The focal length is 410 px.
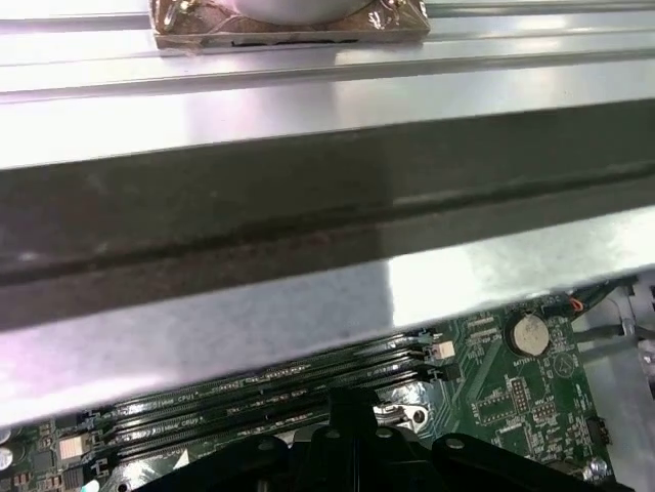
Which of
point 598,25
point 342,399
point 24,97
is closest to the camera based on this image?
point 342,399

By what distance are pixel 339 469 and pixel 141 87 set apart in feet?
0.665

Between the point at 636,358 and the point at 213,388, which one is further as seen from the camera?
the point at 636,358

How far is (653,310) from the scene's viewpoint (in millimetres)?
232

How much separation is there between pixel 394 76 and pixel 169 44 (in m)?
0.126

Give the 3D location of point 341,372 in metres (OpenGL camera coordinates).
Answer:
(0.007, -0.054, -0.181)

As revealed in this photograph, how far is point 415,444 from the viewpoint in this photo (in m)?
0.114

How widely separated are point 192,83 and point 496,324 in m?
0.201

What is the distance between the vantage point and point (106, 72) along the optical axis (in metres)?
0.205

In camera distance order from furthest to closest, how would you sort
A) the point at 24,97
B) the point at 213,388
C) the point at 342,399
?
the point at 24,97 → the point at 213,388 → the point at 342,399

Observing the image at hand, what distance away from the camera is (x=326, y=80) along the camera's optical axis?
23.1 cm

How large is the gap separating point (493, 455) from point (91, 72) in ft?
0.780

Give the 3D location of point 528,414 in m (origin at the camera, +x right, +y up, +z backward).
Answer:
(0.100, -0.081, -0.198)

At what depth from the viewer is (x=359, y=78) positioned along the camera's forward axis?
0.235 meters

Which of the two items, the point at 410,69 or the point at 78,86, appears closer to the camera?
the point at 78,86

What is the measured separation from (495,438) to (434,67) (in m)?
0.209

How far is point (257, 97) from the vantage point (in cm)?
22.0

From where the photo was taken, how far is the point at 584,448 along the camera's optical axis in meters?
0.201

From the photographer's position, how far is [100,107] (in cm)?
20.1

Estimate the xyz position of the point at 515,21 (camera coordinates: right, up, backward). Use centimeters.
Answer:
(12.7, 15.3, -26.8)

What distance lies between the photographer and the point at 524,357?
0.665 ft

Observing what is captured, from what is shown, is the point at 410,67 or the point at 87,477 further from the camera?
the point at 410,67

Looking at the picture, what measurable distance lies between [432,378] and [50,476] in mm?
156
